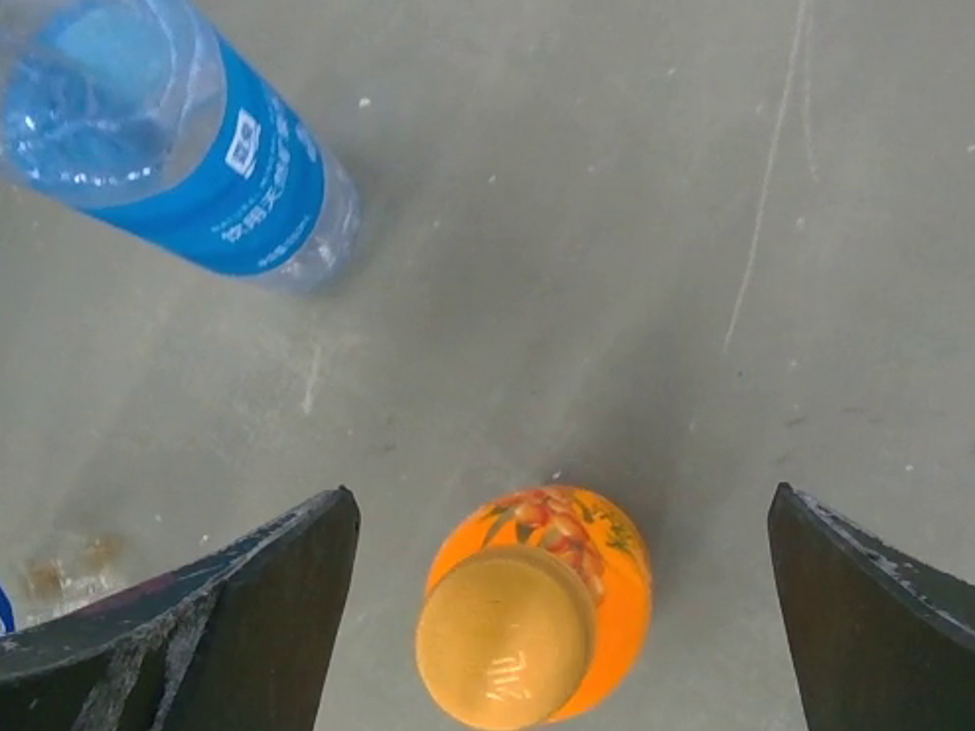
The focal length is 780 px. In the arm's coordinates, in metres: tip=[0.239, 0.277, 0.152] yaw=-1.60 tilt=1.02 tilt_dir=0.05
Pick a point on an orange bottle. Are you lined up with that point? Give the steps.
Orange bottle: at (531, 631)
Going straight down, the gripper lands at: (600, 509)
Error right in the image ~ -0.009 m
Error up in the image ~ -0.026 m
Image right, in the arm's axes = (cos(yaw), sin(yaw)) = (cos(-1.60), sin(-1.60)) = (-0.029, -1.000)
Image up, in the arm's axes = (-sin(yaw), cos(yaw)) = (1.000, -0.029)
Move = error right * image right + error up * image up = -0.009 * (-0.029, -1.000) + (-0.026) * (1.000, -0.029) = (-0.026, 0.010) m
Target = tip + move = (0.239, 0.277) + (-0.026, 0.010) = (0.213, 0.287) m
Length of the move = sqrt((-0.026)**2 + 0.010**2) = 0.028 m
Lined up (within 0.02 m)? 0.028 >= 0.02, so no
